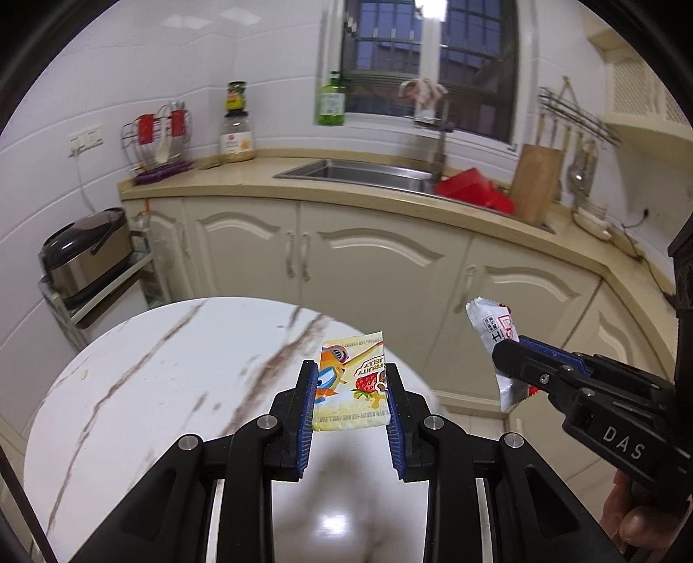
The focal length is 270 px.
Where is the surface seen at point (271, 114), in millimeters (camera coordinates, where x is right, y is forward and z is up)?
(-373, 1077, 919)

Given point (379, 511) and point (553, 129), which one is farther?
point (553, 129)

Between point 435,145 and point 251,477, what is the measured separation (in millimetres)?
1276

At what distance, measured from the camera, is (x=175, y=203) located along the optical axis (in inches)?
32.19

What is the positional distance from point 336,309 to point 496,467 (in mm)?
856

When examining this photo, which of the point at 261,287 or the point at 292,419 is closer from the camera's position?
the point at 292,419

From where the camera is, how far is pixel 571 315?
2.128ft

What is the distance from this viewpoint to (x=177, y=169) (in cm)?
94.8

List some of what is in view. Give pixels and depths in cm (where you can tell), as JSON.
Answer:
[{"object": "wrapper", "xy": [498, 338]}, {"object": "utensil rack", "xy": [158, 143], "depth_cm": 81.4}, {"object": "round marble table", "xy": [143, 373]}, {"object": "rice cooker", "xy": [87, 256]}, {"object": "steel sink", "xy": [360, 173], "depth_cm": 103.3}, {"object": "yellow fruit jelly packet", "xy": [353, 383], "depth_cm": 11.4}]

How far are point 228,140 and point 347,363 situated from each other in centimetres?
131.4

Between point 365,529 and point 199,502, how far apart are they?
19.6 cm

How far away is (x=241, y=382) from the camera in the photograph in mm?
297

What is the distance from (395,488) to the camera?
21.1cm

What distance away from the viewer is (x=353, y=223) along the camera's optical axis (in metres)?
0.718

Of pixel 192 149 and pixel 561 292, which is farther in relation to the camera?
pixel 192 149

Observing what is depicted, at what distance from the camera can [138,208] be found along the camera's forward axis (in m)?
0.871

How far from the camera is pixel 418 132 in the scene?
1010 millimetres

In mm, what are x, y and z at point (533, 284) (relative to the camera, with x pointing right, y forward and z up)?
(533, 663, 55)
